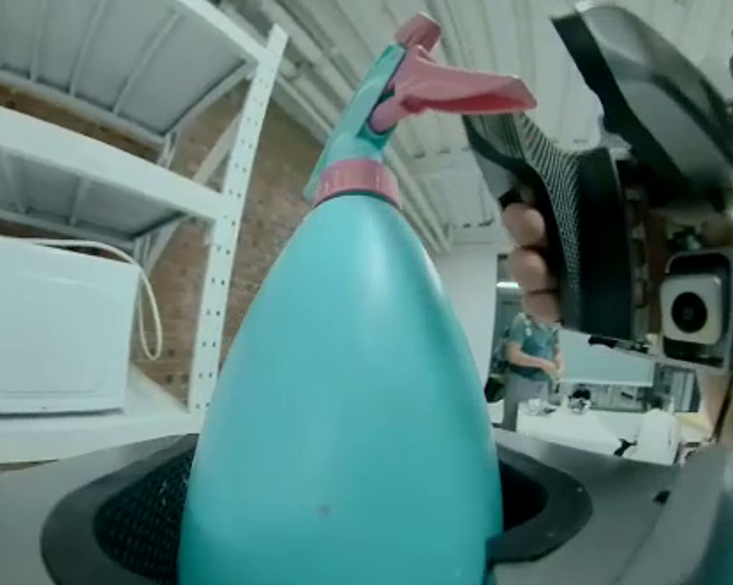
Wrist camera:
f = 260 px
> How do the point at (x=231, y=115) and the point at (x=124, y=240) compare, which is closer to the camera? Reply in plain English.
Between the point at (x=231, y=115) and the point at (x=124, y=240), the one more in the foreground is the point at (x=124, y=240).
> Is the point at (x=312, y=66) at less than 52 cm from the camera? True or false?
False.
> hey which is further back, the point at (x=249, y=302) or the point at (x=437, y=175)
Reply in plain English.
Checking the point at (x=249, y=302) against the point at (x=437, y=175), the farther from the camera turns out to be the point at (x=437, y=175).
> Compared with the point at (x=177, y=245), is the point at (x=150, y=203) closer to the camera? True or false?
True.
